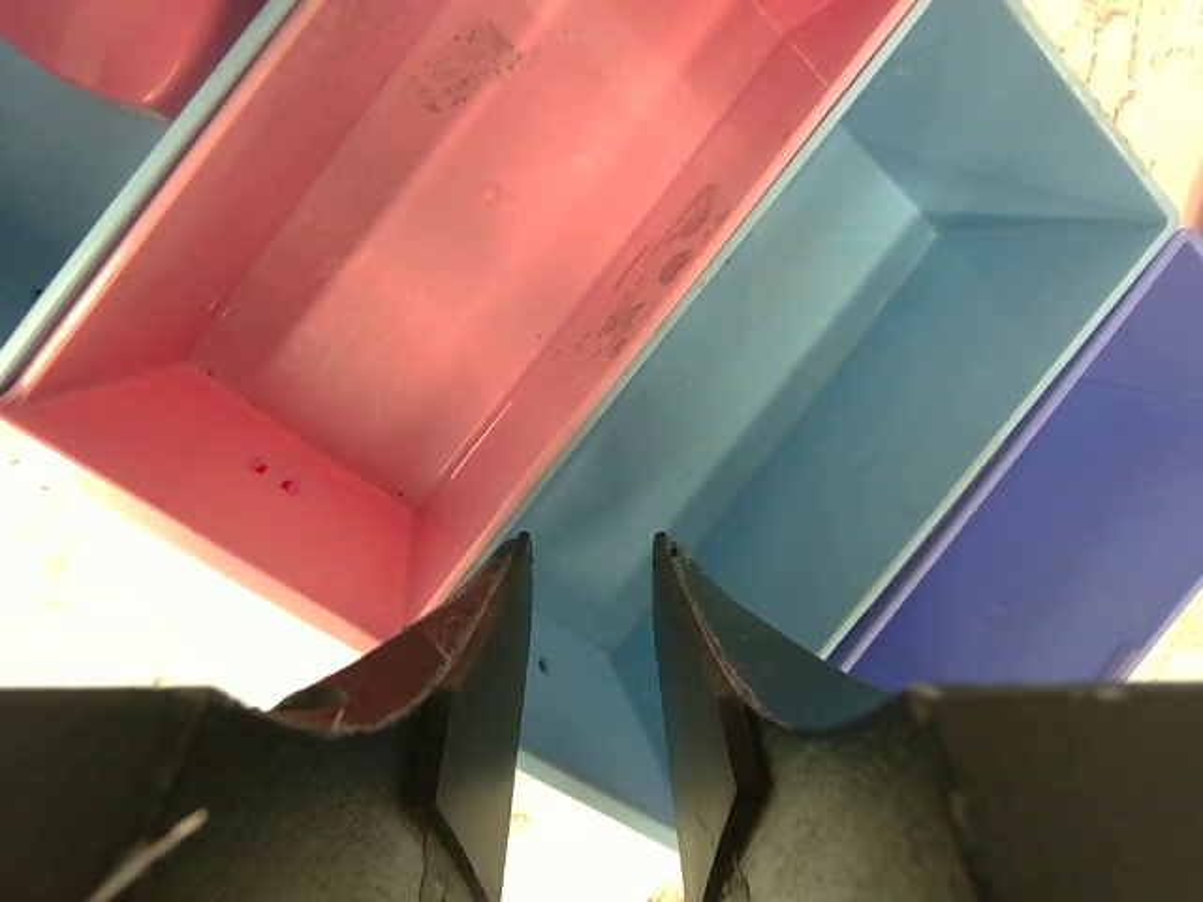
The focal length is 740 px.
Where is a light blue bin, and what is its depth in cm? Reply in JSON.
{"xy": [933, 262], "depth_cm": 20.8}
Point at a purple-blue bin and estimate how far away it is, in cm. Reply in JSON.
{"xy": [1066, 562], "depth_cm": 20.3}
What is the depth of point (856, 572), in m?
0.161
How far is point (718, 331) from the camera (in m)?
0.205
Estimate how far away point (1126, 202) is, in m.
0.153
